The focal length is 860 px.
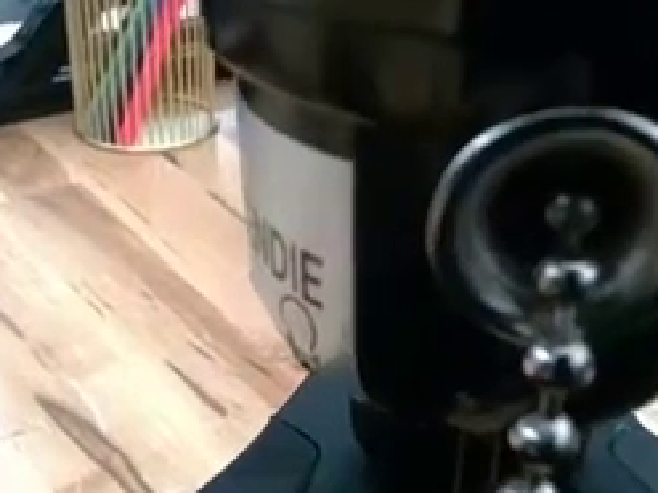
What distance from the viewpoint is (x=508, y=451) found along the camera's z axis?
0.064 meters

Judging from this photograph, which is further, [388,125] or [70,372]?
[70,372]

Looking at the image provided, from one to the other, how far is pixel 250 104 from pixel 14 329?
0.788ft

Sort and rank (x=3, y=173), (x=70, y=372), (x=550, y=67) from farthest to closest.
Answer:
(x=3, y=173)
(x=70, y=372)
(x=550, y=67)

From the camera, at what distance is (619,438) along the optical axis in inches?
2.74

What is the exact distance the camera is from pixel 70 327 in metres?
0.285

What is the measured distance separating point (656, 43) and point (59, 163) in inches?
13.64

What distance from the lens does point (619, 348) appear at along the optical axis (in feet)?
0.201

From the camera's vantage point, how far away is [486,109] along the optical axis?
0.055 m

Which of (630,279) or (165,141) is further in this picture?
(165,141)

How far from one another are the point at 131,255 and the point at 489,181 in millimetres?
275

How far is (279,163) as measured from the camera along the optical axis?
0.064 m

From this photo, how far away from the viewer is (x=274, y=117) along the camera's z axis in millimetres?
62

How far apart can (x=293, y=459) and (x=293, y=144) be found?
2.4cm

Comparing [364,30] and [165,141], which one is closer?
[364,30]

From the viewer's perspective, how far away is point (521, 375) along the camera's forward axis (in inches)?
2.40

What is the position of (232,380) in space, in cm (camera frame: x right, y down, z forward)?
(-3.0, 4.1, 26.9)

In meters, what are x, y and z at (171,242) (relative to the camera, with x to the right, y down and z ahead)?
(-0.059, -0.002, 0.327)

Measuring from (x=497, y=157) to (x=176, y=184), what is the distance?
0.316m

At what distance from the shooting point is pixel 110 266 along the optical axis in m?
0.313

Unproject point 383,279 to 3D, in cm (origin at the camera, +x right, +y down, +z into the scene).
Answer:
(0.4, 0.2, 6.2)

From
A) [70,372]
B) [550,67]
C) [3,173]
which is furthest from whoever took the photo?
[3,173]

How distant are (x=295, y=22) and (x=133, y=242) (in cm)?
27.8
